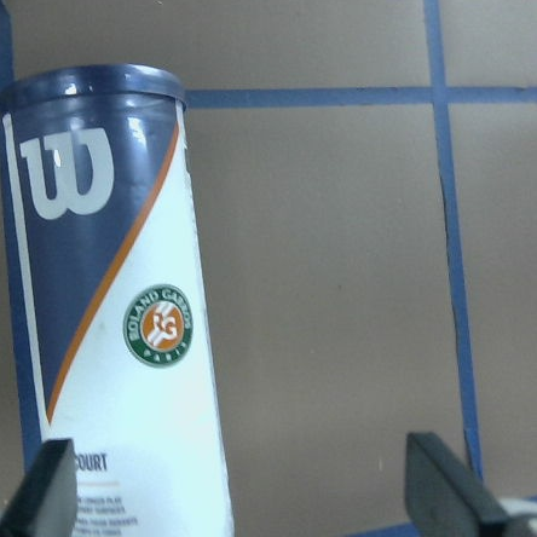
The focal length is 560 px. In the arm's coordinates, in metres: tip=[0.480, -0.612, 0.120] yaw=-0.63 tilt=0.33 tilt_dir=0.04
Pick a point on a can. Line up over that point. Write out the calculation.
Can: at (110, 328)
Going straight down, the gripper lands at: (188, 412)
Offset right in the image ~ -0.030 m
Offset up in the image ~ 0.034 m
Image right, in the arm's axes = (cos(yaw), sin(yaw)) = (cos(-0.63), sin(-0.63)) = (0.808, -0.589)
Image up, in the arm's axes = (-sin(yaw), cos(yaw)) = (0.589, 0.808)
Move = offset right * image right + offset up * image up = -0.030 * (0.808, -0.589) + 0.034 * (0.589, 0.808) = (-0.004, 0.045) m
New position = tip + move = (0.480, -0.612) + (-0.004, 0.045) = (0.476, -0.567) m
Distance to move = sqrt((-0.004)**2 + 0.045**2) = 0.045 m
Lined up to begin with (within 0.02 m)? 0.045 >= 0.02, so no
